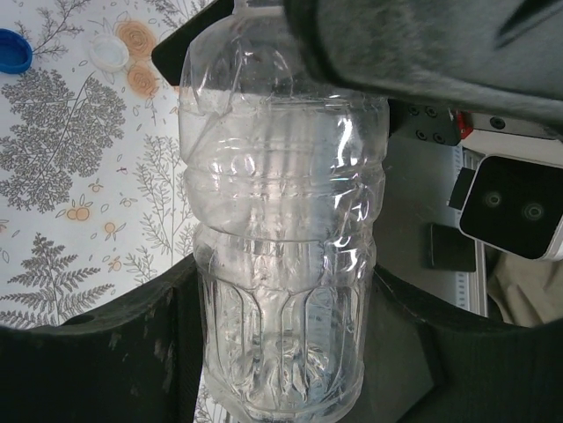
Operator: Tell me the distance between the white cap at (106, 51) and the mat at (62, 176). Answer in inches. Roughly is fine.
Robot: Around 5 inches, point to point.
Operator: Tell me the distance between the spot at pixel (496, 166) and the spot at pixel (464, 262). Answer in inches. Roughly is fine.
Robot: Around 22 inches, point to point.
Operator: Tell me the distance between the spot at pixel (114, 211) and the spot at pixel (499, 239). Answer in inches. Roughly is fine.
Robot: Around 11 inches, point to point.
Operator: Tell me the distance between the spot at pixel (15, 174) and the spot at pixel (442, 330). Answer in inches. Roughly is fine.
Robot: Around 12 inches, point to point.
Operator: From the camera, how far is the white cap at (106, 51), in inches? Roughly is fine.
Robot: About 13 inches.
